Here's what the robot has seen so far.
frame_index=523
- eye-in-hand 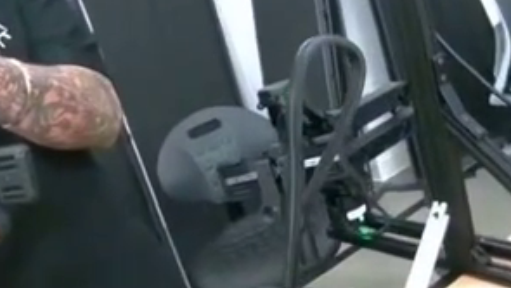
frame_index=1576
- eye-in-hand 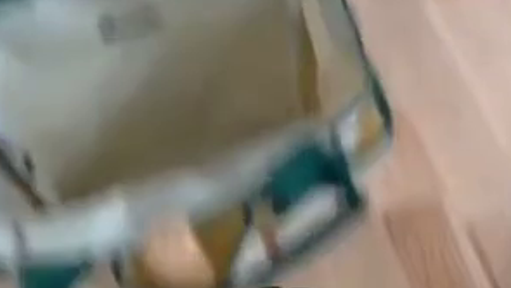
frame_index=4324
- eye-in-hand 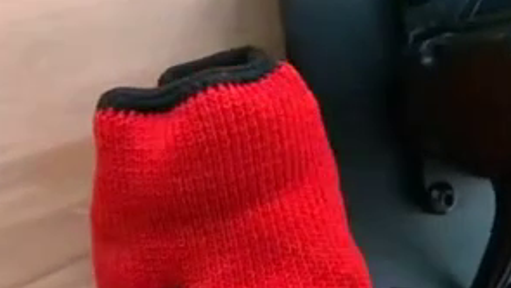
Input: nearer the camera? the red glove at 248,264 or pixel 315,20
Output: The red glove at 248,264
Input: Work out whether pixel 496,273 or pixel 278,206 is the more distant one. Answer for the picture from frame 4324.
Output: Pixel 496,273
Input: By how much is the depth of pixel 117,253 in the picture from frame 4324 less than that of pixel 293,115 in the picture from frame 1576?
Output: 0.7 feet
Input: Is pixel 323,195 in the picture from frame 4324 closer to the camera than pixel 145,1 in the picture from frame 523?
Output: Yep
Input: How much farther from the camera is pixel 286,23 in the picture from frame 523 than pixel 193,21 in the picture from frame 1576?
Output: 9.2 feet
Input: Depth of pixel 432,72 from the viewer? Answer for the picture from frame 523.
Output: 2.2 feet
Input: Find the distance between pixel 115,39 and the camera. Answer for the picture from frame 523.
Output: 7.3 feet
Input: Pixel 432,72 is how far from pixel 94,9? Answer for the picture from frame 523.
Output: 5.7 feet
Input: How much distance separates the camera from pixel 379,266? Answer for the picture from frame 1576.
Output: 1.1 feet
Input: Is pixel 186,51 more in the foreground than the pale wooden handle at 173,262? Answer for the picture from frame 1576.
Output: Nope
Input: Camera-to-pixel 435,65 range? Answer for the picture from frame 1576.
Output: 1.3 feet
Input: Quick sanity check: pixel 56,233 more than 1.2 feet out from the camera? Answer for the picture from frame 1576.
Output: Nope
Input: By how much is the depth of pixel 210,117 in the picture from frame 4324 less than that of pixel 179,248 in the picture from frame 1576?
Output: 0.4 feet
